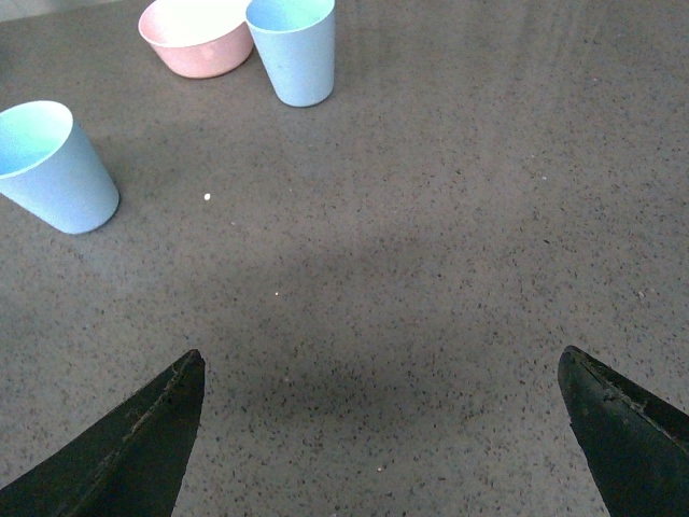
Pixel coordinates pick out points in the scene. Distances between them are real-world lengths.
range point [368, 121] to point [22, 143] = 0.280 m
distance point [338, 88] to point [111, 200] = 0.233 m
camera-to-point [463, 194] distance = 0.336 m
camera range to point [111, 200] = 0.348 m
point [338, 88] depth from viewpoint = 0.423 m
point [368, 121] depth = 0.392 m
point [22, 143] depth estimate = 0.325 m
